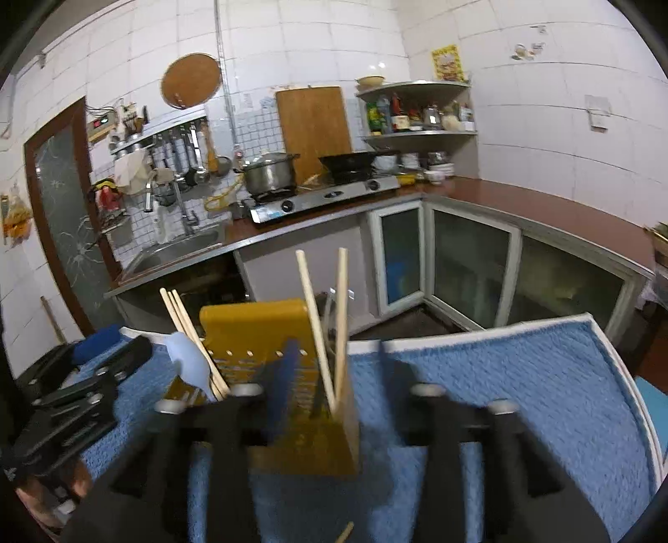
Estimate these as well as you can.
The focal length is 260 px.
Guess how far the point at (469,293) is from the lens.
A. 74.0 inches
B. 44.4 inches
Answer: B. 44.4 inches
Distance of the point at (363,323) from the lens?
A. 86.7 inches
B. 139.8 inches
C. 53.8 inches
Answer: C. 53.8 inches
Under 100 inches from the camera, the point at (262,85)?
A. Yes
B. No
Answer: A. Yes
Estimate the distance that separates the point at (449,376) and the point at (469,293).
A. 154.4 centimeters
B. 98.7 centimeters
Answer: B. 98.7 centimeters
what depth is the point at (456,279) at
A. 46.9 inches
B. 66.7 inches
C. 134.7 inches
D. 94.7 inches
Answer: A. 46.9 inches
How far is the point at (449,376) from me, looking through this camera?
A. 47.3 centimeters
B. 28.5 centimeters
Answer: B. 28.5 centimeters
